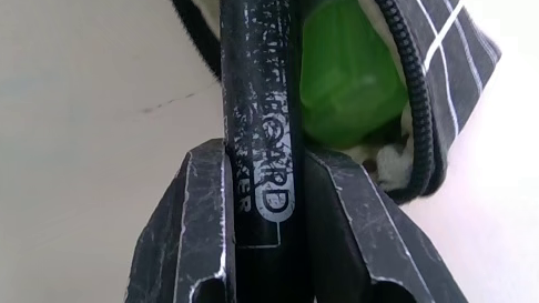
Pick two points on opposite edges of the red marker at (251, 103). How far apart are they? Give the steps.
Physical size ≈ 1.6 cm
Edges: (224, 105), (298, 101)
Apparent size = sqrt((298 - 224)^2 + (105 - 101)^2) = 74 px
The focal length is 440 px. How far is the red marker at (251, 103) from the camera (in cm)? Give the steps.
Distance = focal length * physical size / apparent size = 440 * 1.6 / 74 = 9.5 cm
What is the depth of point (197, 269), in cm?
5.7
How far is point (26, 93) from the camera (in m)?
0.15
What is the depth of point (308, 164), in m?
0.09
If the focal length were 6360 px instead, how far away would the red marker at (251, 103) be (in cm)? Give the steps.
Distance = focal length * physical size / apparent size = 6360 * 1.6 / 74 = 137.5 cm
